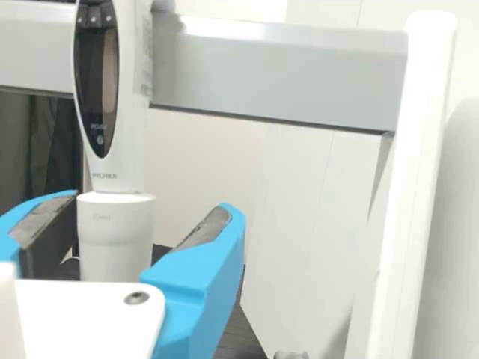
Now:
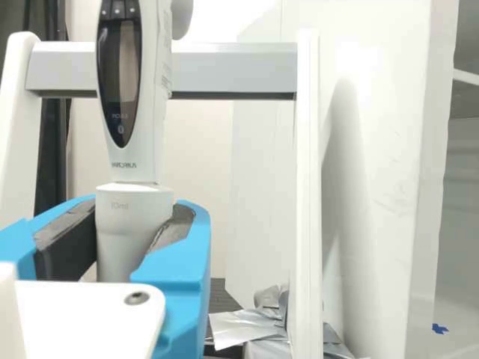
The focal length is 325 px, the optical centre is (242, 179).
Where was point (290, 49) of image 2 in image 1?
[395, 46]
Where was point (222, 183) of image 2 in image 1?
[251, 151]
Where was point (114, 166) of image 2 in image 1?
moved
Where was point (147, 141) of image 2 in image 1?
moved
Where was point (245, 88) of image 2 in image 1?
[302, 114]
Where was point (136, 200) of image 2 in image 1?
moved
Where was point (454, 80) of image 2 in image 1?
out of view
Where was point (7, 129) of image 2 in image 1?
out of view
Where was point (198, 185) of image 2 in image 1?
[224, 150]
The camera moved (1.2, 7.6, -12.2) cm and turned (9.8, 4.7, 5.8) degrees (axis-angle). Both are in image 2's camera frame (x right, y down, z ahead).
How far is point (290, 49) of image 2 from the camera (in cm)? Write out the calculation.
In image 1: (395, 46)
Lens distortion: small
With the camera's turn undone = (395, 46) rotated by (-9.8, -4.7, -5.8) degrees = (346, 98)
Parallax in x = 346 − 290 = 56 px
Pixels from centre = 346 − 242 = 104 px
Depth = (focal length × move right − pixels from centre × move ahead) / parallax = (325 × 1.2 − 104 × (-12.2)) / 56 = (390 − (-1268.8)) / 56 = 1658.8 / 56 = 29.6 cm
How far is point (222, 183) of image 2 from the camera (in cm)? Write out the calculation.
In image 1: (251, 151)
Lens distortion: small
With the camera's turn undone = (251, 151) rotated by (-9.8, -4.7, -5.8) degrees = (224, 207)
Parallax in y = 207 − 183 = 24 px
Pixels from centre = 207 − 179 = 28 px
Depth = (focal length × move down − pixels from centre × move ahead) / parallax = (325 × 7.6 − 28 × (-12.2)) / 24 = (2470 − (-341.6)) / 24 = 2811.6 / 24 = 117.1 cm
